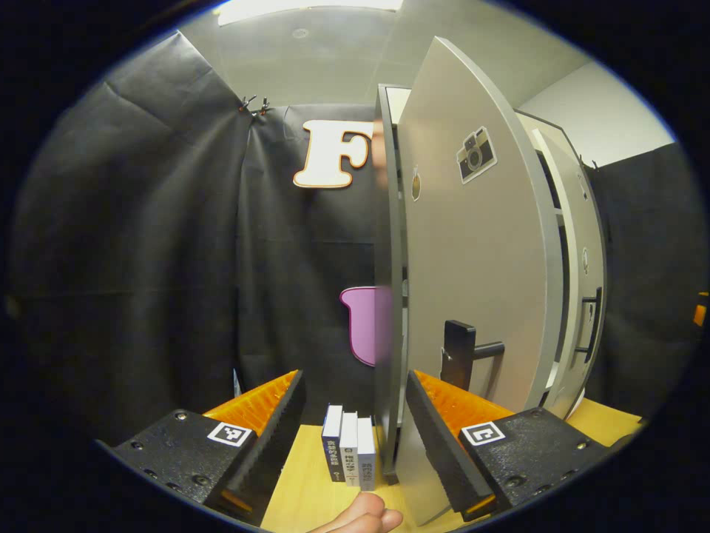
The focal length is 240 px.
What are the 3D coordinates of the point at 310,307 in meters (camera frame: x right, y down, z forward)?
(-0.139, 0.145, 0.715)

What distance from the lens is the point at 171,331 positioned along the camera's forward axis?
1.232 feet

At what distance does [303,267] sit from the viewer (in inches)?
28.18

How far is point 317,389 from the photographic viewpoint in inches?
27.82

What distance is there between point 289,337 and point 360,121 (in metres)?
0.896

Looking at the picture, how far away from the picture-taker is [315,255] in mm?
717

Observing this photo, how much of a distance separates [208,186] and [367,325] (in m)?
0.653

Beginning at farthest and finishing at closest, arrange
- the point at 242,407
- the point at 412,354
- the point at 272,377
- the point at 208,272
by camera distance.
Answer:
the point at 272,377, the point at 208,272, the point at 412,354, the point at 242,407

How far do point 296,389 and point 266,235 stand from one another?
2.218 feet

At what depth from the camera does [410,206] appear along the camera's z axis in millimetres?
343

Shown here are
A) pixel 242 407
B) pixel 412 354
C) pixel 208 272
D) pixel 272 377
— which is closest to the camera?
pixel 242 407

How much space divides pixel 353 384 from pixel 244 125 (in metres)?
1.124

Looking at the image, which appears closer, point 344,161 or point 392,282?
point 392,282

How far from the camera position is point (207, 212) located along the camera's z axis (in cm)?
52.4

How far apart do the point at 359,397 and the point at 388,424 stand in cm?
42.2

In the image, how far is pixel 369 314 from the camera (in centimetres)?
70.1

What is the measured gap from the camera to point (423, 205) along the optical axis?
0.956 feet

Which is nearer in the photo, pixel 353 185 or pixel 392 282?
pixel 392 282

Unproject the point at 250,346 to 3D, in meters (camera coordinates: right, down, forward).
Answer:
(-0.323, 0.279, 0.639)

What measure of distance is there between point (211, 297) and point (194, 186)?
33.0 cm

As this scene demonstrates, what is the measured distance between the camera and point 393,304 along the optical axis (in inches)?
13.71

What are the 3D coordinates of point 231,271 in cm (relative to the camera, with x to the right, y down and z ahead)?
(-36.4, 1.5, 62.8)
